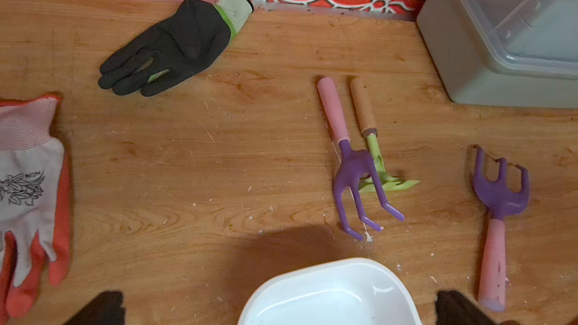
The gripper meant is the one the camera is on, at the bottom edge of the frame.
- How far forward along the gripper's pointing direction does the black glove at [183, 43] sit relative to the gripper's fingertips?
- approx. 370mm
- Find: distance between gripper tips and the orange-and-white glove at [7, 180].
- approx. 335mm
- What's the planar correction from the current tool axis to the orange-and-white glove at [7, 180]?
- 259mm to the left; 95mm down
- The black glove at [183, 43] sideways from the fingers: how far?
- 124mm to the left
